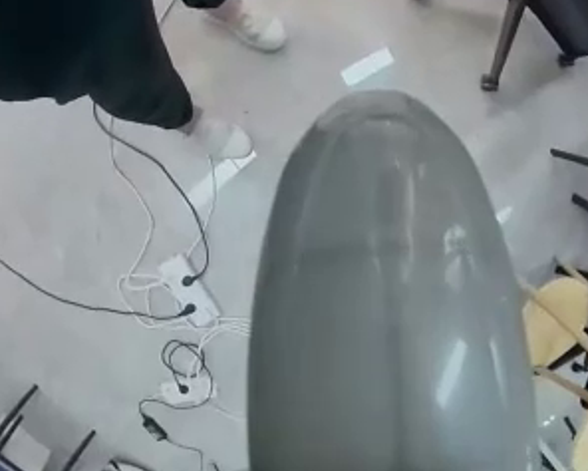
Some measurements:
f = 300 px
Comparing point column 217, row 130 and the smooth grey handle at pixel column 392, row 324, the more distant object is point column 217, row 130.
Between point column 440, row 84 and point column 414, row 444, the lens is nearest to point column 414, row 444.
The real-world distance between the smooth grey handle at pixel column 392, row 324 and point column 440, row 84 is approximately 42.0 in.
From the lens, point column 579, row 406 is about 46.4 in away.
